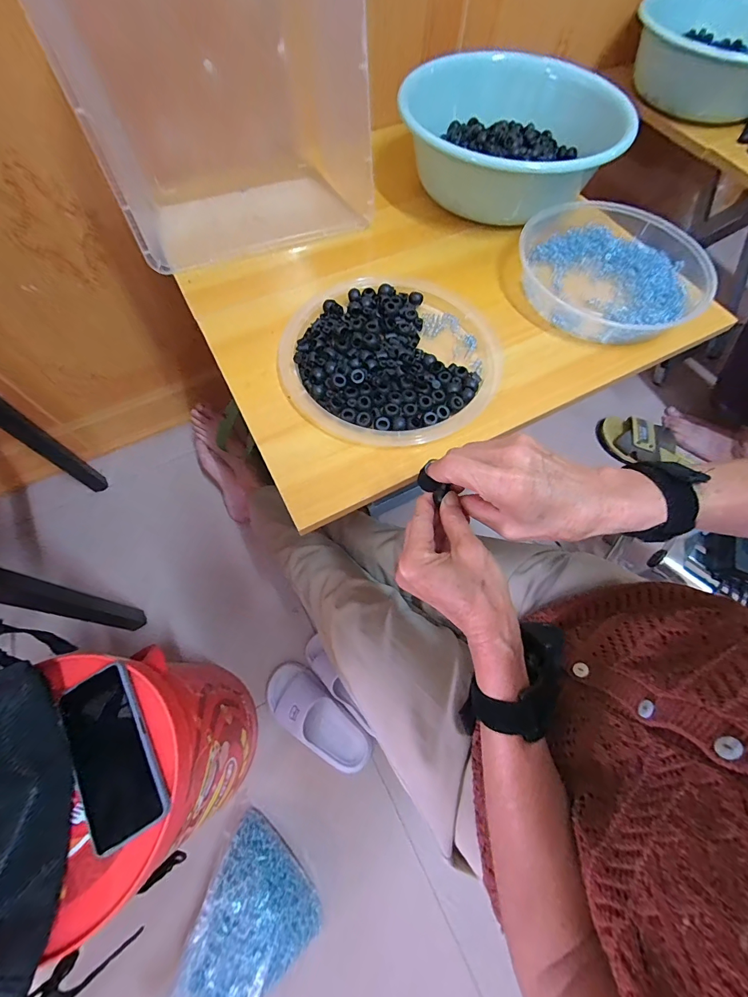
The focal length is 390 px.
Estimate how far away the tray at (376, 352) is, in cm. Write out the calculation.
Edge pixels: (278, 362), (502, 362)
Real span: about 25.1 cm
Span in pixels = 502 - 278 = 224 px
Distance from the camera = focal length * real span / span in pixels = 390 * 25.1 / 224 = 43.7 cm
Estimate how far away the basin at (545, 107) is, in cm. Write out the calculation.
Edge pixels: (399, 113), (638, 114)
Real span: about 33.6 cm
Span in pixels = sqrt((638 - 399)^2 + (114 - 113)^2) = 239 px
Distance from the camera = focal length * real span / span in pixels = 390 * 33.6 / 239 = 54.8 cm
